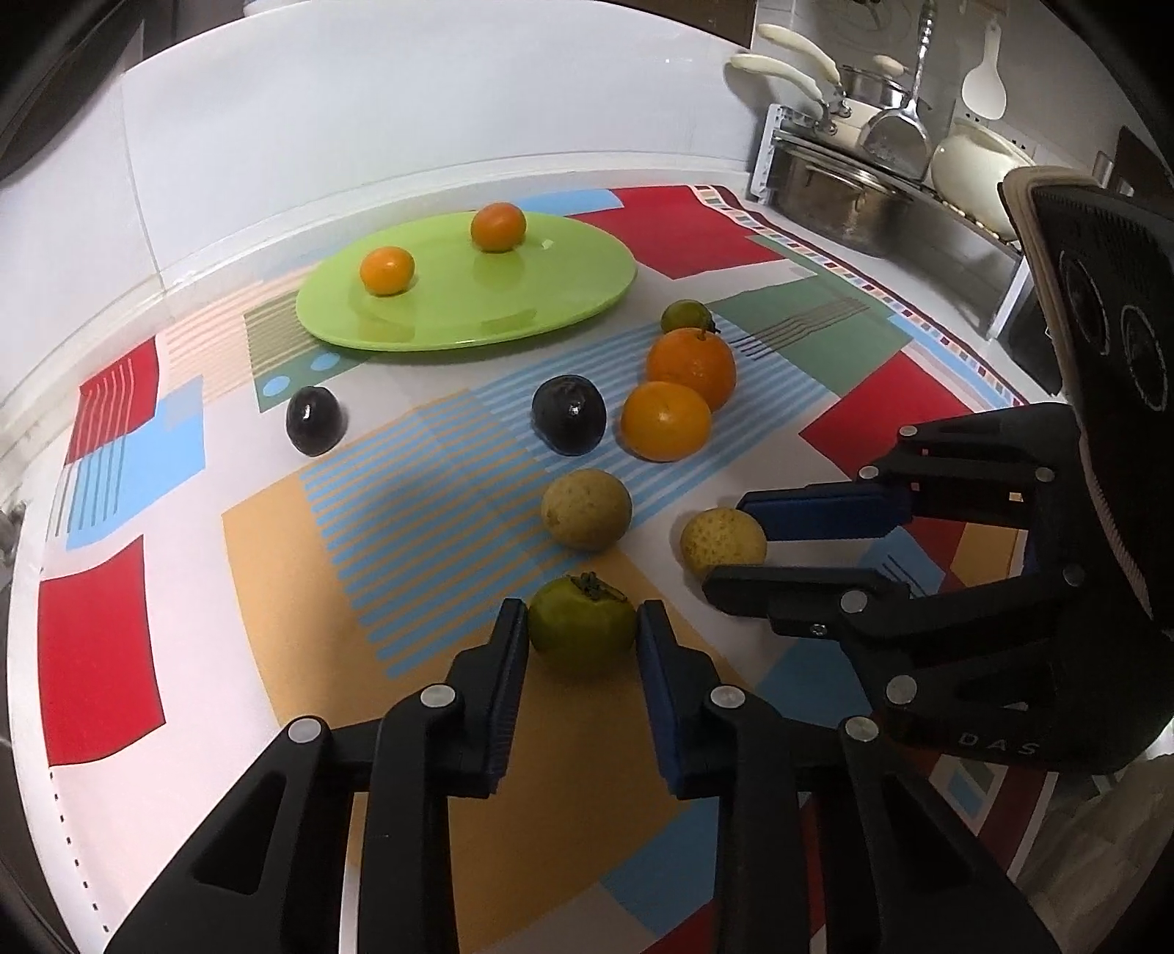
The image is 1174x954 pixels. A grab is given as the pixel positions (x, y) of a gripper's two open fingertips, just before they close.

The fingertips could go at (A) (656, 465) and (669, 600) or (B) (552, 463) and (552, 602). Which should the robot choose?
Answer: B

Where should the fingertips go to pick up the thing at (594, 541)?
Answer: [[520, 518], [646, 525]]

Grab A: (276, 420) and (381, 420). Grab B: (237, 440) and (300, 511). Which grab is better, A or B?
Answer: A

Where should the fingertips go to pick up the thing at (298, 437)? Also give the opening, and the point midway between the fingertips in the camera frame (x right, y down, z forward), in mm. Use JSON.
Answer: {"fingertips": [[271, 457], [365, 407]], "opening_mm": 47, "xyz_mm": [-112, -28, 167]}

